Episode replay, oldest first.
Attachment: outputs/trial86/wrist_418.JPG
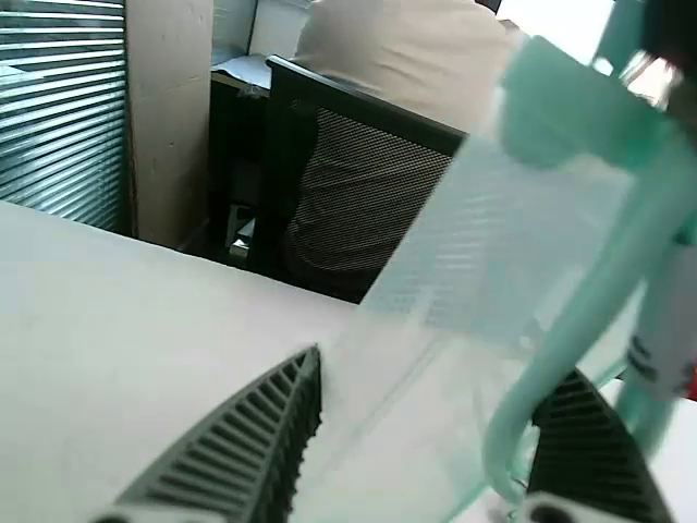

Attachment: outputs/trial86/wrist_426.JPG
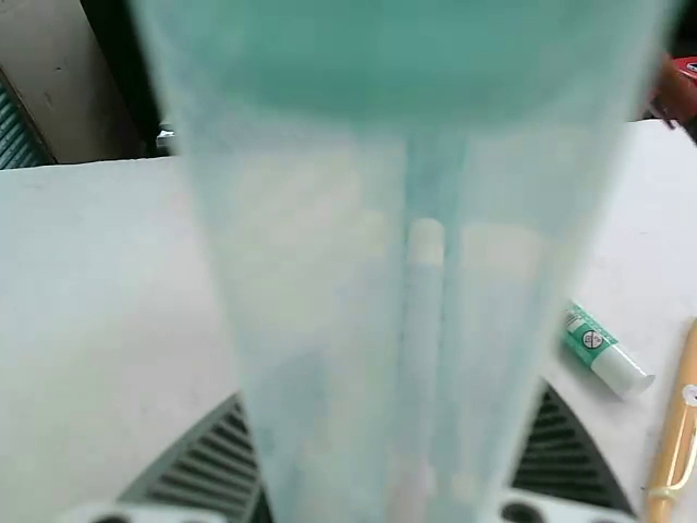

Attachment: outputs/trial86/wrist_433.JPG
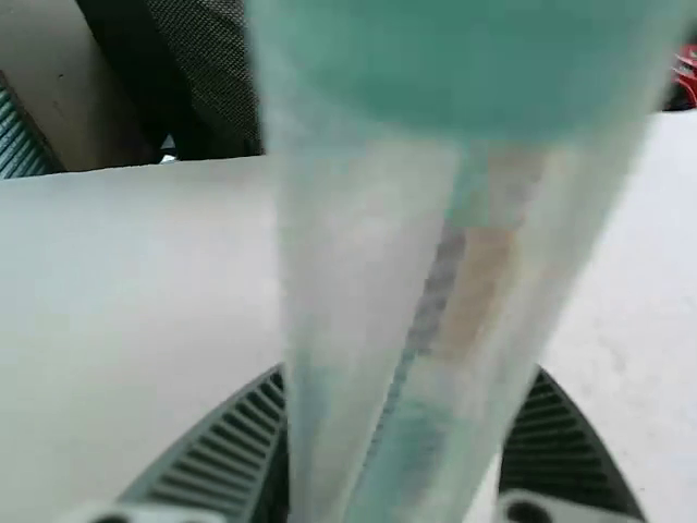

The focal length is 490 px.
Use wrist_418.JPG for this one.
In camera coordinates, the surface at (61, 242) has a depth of 0.42 m.
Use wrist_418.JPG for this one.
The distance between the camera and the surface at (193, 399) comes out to 0.34 m.
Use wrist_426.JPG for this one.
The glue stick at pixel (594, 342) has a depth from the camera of 0.23 m.
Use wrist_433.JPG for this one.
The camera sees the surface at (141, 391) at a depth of 0.24 m.
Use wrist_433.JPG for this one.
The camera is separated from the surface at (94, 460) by 0.21 m.
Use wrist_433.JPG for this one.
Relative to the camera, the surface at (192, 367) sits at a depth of 0.25 m.
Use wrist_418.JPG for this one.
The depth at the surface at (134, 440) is 0.30 m.
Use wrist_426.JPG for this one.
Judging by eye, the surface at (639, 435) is 0.21 m from the camera.
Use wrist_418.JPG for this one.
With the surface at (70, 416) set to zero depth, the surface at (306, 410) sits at -0.19 m.
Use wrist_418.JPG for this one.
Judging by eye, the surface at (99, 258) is 0.42 m from the camera.
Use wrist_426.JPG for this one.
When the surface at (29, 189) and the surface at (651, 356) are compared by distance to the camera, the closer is the surface at (651, 356).
